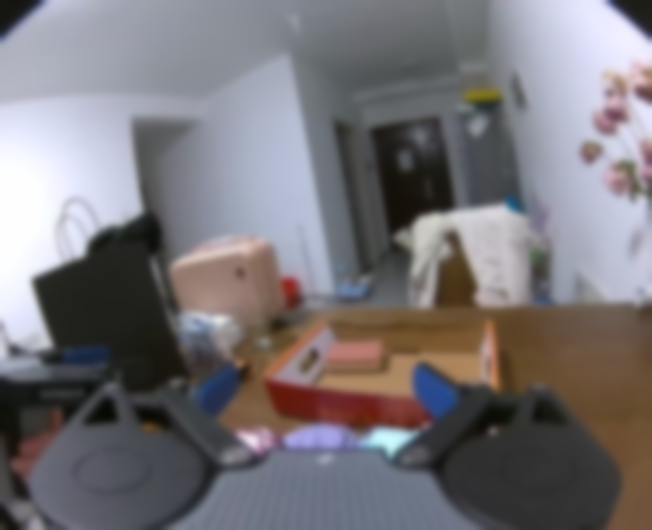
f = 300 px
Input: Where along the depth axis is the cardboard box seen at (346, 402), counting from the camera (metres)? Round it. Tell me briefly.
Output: The cardboard box seen at (346, 402) sits about 0.38 m away.
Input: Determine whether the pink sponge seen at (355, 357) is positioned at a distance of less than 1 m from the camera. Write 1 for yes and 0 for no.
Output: 1
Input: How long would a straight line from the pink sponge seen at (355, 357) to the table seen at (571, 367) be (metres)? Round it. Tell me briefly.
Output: I'd say 0.40 m.
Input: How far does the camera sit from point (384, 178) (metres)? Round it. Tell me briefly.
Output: Looks like 4.61 m.
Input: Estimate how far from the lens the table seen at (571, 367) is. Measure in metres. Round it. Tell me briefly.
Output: Approximately 0.39 m.
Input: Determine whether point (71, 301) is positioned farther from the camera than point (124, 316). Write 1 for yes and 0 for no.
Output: 0
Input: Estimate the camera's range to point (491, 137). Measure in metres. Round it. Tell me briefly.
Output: About 2.36 m from the camera.
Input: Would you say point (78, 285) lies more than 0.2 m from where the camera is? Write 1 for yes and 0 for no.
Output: 1
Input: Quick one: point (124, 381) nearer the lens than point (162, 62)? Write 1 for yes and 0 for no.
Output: 1
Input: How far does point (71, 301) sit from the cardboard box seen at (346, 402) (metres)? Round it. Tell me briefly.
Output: Looks like 0.49 m.
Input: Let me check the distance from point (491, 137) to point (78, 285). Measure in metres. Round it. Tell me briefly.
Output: Roughly 3.21 m.
